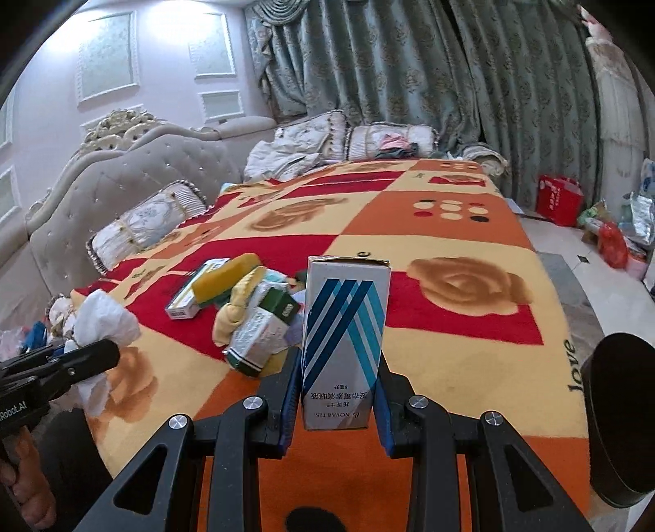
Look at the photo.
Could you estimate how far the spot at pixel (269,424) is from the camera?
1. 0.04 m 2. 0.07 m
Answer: 2
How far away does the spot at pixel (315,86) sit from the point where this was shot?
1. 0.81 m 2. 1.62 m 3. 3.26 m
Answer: 2
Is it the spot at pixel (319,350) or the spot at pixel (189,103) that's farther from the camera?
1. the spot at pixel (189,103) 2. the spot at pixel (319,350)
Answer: 1
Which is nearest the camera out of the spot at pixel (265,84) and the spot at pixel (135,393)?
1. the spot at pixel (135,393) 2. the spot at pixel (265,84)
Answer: 1
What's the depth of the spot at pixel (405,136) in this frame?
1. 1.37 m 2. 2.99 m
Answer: 1
